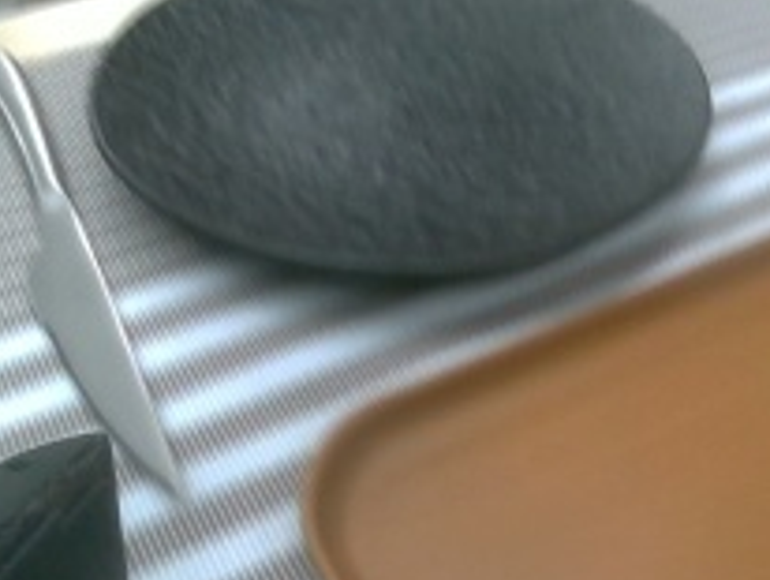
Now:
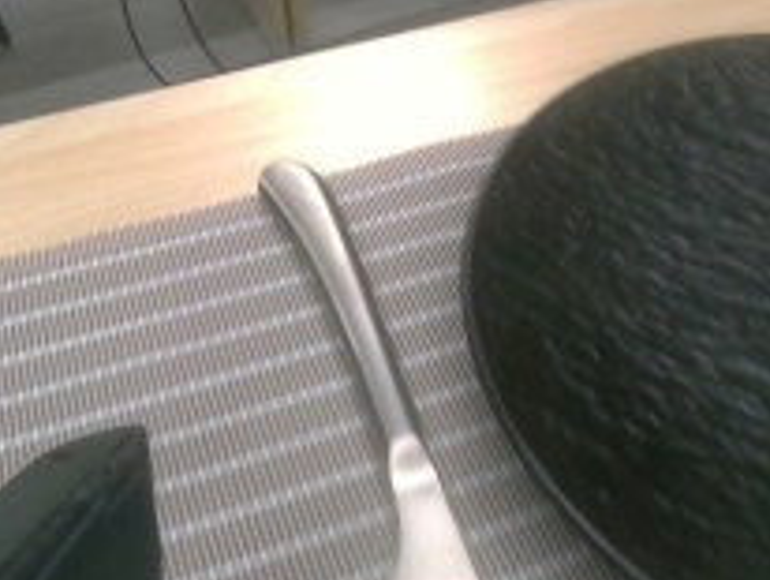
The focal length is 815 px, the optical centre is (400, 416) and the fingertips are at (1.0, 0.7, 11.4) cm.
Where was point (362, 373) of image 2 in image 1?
[29, 162]
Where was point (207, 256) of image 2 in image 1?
out of view
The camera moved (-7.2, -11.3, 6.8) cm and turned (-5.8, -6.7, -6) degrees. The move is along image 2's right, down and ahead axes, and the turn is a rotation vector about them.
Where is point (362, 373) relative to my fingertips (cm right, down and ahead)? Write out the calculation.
Same point in image 1: (29, 162)
Lens distortion: small
Without the rotation = (29, 162) rotated by (5.8, 6.7, 6) degrees = (159, 49)
Parallax in y = 49 - 373 = -324 px
Pixels from centre = 49 - 416 = -367 px
Depth = (focal length * move down - pixels from centre * move ahead) / parallax = (815 * (-11.3) - (-367) * 6.8) / (-324) = (-9209.5 - (-2495.6)) / (-324) = -6713.9 / (-324) = 20.7 cm
Right of the camera = (x - centre x) * depth / focal length = (362 - 400) * 20.7 / 815 = -1.0 cm
Down from the camera = (y - centre y) * depth / focal length = (373 - 416) * 20.7 / 815 = -1.1 cm
From the fingertips = (right, down, depth) - fingertips = (-1.0, -1.1, 20.7) - (1.0, 0.7, 11.4) = (-2.0, -1.8, 9.3) cm
Is that point where the fingertips would close? no
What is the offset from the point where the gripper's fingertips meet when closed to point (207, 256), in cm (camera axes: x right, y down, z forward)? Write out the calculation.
Same point in image 1: out of view, so can't triangulate
Estimated depth: about 23.0 cm
Right of the camera = (x - centre x) * depth / focal length = (207 - 400) * 23.0 / 815 = -5.4 cm
Down from the camera = (y - centre y) * depth / focal length = (256 - 416) * 23.0 / 815 = -4.5 cm
From the fingertips = (right, down, depth) - fingertips = (-5.4, -4.5, 23.0) - (1.0, 0.7, 11.4) = (-6.4, -5.2, 11.6) cm
Is that point where the fingertips would close? no
